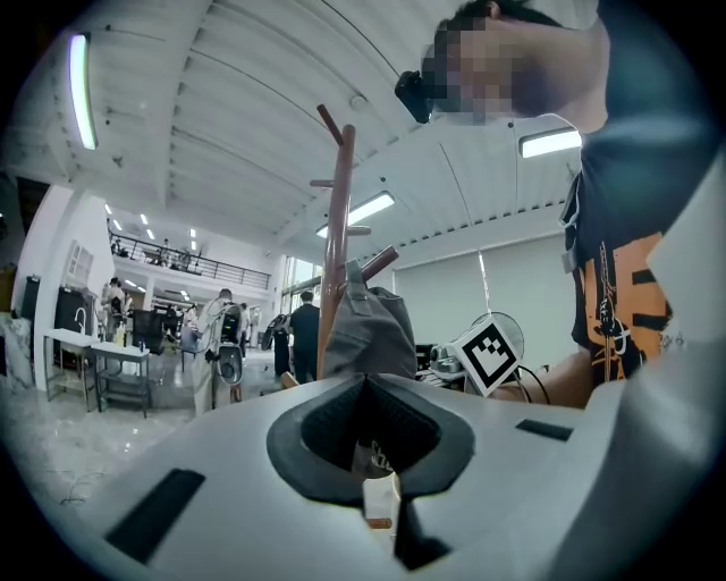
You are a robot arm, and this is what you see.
Pixel (x=378, y=191) or pixel (x=398, y=241): which one is farther away from the camera?
Answer: Pixel (x=398, y=241).
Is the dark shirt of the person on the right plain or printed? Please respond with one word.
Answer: Printed
i need the depth for pixel (x=498, y=184)
I need it in metres.
Answer: Roughly 1.56m.
Between pixel (x=398, y=241) and the pole seen at (x=337, y=228), how far is it in metres?
Answer: Roughly 3.02m.
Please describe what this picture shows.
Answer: A wide-angle view past a pale gripper shows a grey bag hanging on a brown wooden stand, with a person close by on the right and several other people in a large, bright workspace behind.
How far is the pole seen at (x=337, y=228) from me, looking through this camera in metres?
Answer: Roughly 0.26m.
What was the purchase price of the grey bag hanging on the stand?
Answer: The photo cannot show that.
